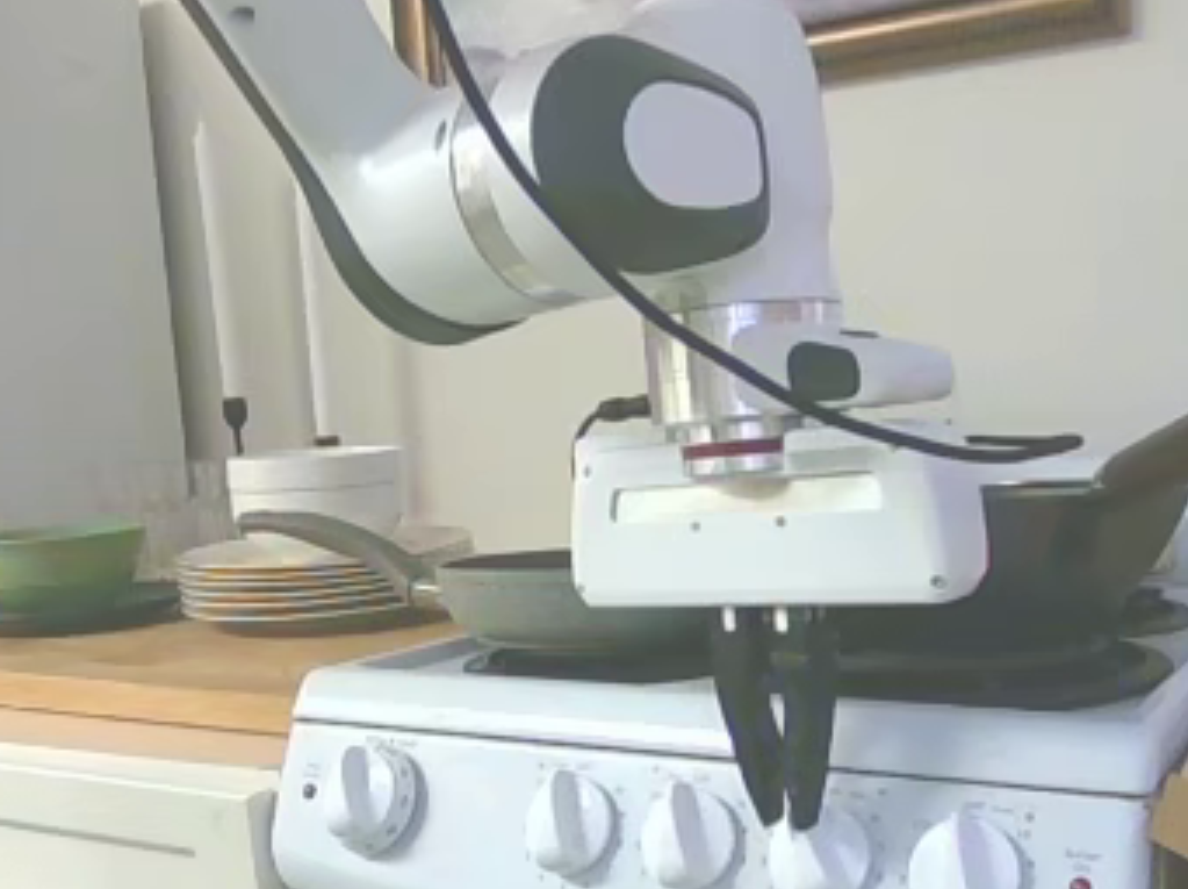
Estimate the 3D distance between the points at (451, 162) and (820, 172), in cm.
15.4
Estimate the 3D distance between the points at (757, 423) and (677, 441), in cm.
4.9
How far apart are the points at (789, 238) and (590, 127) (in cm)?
11.4
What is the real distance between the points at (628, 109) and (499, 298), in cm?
9.4
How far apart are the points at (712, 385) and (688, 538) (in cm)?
7.8
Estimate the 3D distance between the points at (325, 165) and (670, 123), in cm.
14.8
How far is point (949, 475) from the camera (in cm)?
53.8
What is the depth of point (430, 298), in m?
0.551
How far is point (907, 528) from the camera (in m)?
0.541
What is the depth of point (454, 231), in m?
0.515
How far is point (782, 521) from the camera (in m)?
0.576
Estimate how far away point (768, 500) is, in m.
0.582
